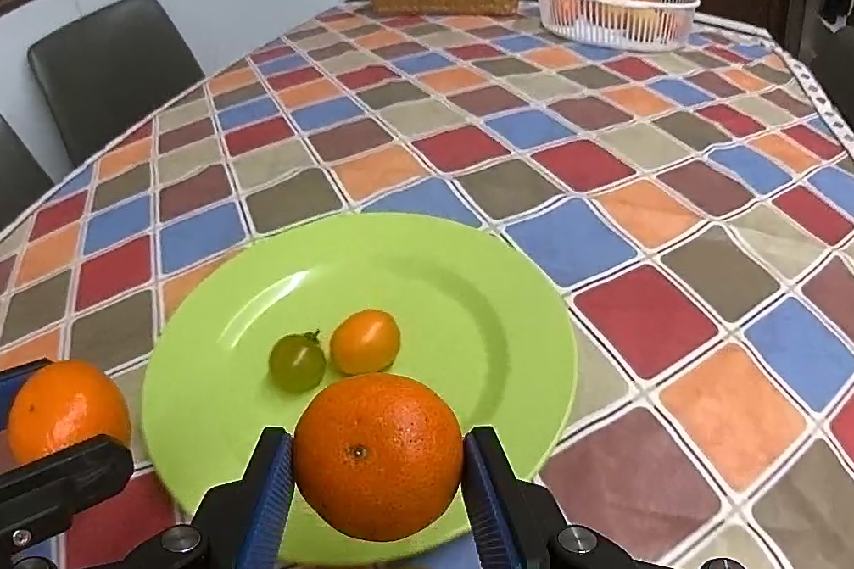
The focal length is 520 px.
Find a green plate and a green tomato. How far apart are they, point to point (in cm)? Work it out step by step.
Green plate: at (485, 325), depth: about 26.9 cm
Green tomato: at (296, 364), depth: about 24.7 cm
Difference in the image plane: about 9.7 cm
Depth difference = 26.9 - 24.7 = 2.2 cm
Distance = sqrt(difference in the image plane^2 + depth difference^2) = sqrt(9.7^2 + 2.2^2) = 9.9 cm
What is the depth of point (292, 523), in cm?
19.4
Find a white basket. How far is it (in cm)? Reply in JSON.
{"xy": [574, 15], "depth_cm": 63.0}
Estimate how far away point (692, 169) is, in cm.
37.2
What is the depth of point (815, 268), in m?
0.272
